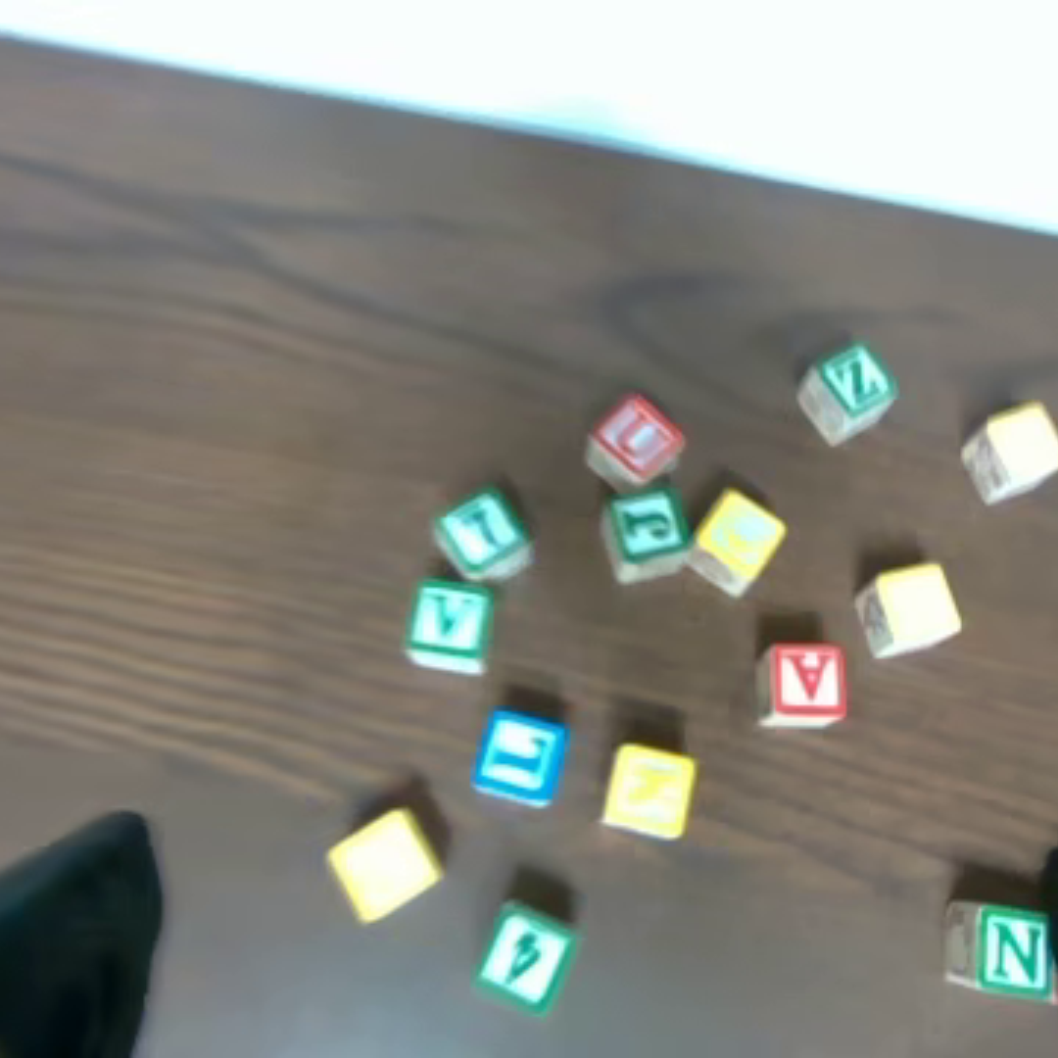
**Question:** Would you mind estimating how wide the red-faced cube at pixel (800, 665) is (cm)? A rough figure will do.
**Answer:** ~4 cm.

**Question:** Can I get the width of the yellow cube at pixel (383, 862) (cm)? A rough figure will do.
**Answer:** ~3 cm.

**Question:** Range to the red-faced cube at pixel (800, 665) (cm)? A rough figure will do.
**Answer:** ~39 cm.

